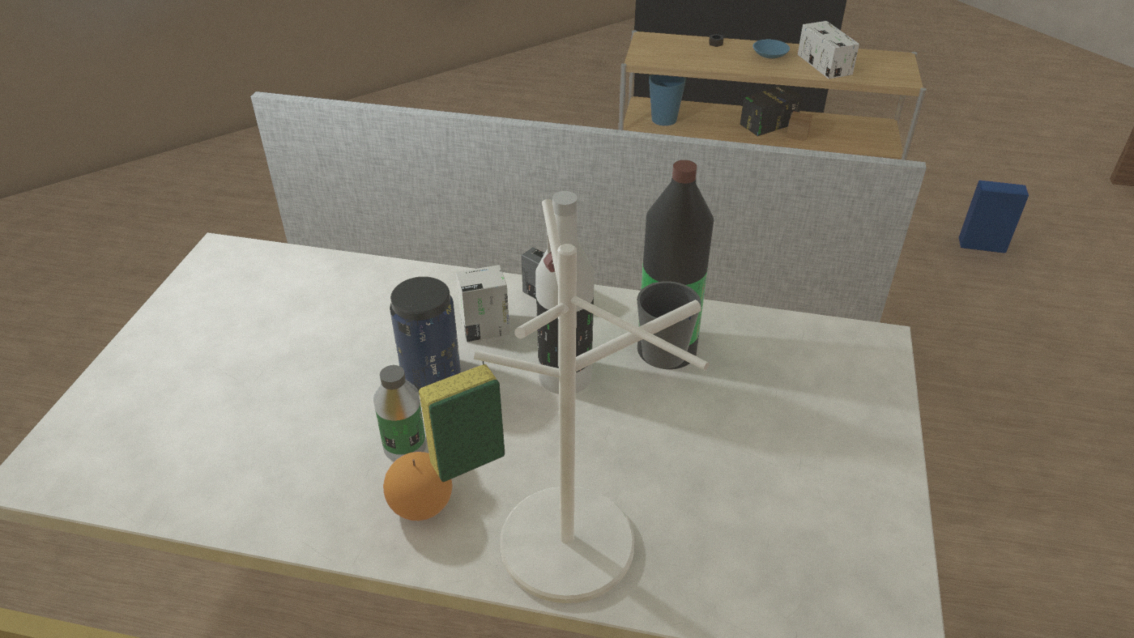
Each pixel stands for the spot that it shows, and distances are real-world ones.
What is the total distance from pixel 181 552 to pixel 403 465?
0.29 meters

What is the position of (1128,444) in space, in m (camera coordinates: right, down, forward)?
(1.472, 0.328, 2.350)

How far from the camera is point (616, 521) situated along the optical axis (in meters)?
1.07

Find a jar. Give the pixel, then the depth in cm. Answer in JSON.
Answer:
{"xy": [424, 330], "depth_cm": 117.2}

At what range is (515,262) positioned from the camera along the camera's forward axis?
1.76 m

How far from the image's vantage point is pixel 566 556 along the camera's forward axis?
40.79 inches

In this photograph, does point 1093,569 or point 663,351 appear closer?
point 663,351

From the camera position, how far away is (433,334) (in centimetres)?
118.1

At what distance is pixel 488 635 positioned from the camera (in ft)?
6.36

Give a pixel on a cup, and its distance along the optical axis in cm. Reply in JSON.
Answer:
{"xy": [674, 333], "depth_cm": 93.2}

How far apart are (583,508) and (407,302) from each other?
34.9 cm

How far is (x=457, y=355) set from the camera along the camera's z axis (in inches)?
49.07

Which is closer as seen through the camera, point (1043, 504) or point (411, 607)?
point (411, 607)

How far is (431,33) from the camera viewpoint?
3855mm

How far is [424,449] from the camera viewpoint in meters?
1.18

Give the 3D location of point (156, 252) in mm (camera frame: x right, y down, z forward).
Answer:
(-1365, -222, 2985)

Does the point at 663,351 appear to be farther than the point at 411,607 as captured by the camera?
No

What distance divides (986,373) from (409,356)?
1944 mm

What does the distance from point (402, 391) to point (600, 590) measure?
0.34 metres
